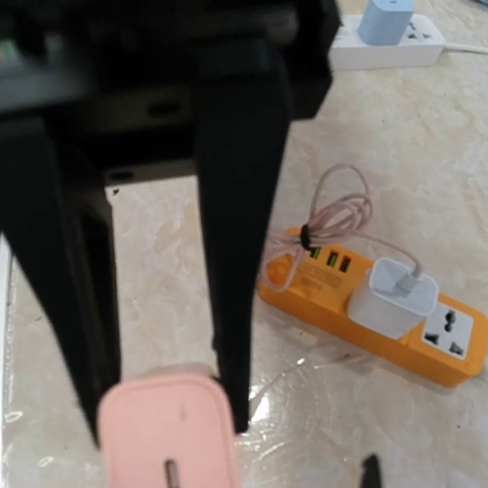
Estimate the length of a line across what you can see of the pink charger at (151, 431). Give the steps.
Real span ≈ 2.7 cm
Endpoints: (99, 431), (233, 431)
Span in the image = 233 − 99 = 134 px
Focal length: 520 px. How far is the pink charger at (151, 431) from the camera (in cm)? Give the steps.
Distance = focal length × real span / span in the image = 520 × 2.7 / 134 = 10.5 cm
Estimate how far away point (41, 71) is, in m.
0.103
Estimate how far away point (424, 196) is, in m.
0.416
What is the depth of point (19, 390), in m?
0.312
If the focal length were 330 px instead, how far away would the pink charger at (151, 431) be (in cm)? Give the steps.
Distance = focal length × real span / span in the image = 330 × 2.7 / 134 = 6.6 cm
